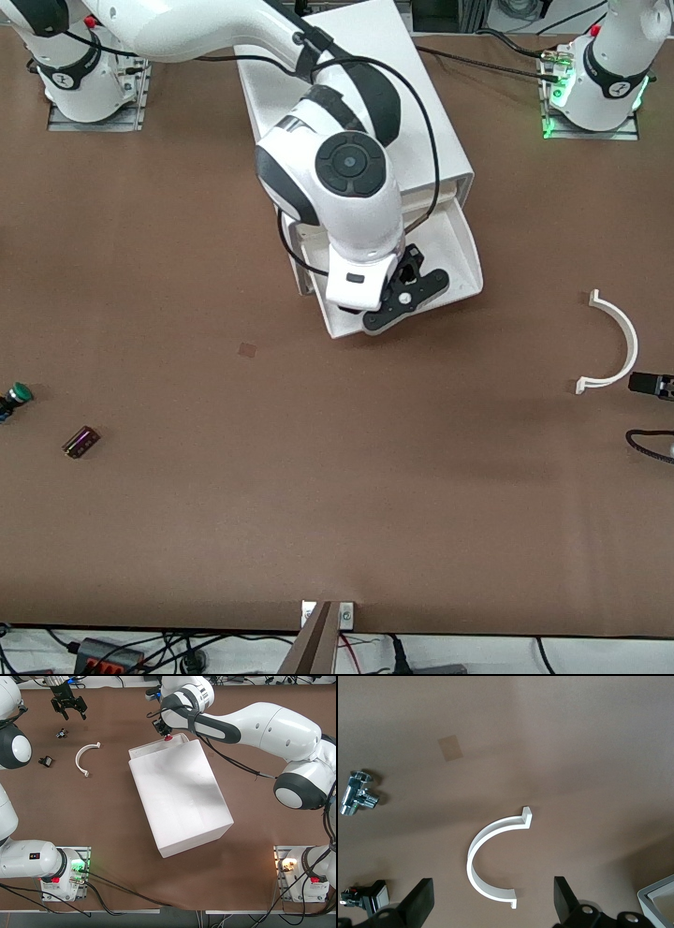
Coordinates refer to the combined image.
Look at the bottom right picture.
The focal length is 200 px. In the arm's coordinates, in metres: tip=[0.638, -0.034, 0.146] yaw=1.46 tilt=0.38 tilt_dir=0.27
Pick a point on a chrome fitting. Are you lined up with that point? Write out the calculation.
Chrome fitting: pixel (356, 792)
Spot straight below the gripper: (485, 803)
Offset right in the image ≈ -0.158 m
Offset up in the image ≈ 0.036 m
Image right, in the arm's axes = (cos(yaw), sin(yaw)) = (cos(1.46), sin(1.46)) = (0.111, 0.994)
Image up, in the arm's axes = (-sin(yaw), cos(yaw)) = (-0.994, 0.111)
Move = offset right × image right + offset up × image up = -0.158 × (0.111, 0.994) + 0.036 × (-0.994, 0.111) = (-0.053, -0.153) m
Goal = tip + move = (0.638, -0.034) + (-0.053, -0.153) = (0.585, -0.187) m
Distance to move = √((-0.053)² + (-0.153)²) = 0.162 m
Lined up (within 0.02 m)? 0.162 ≥ 0.02, so no
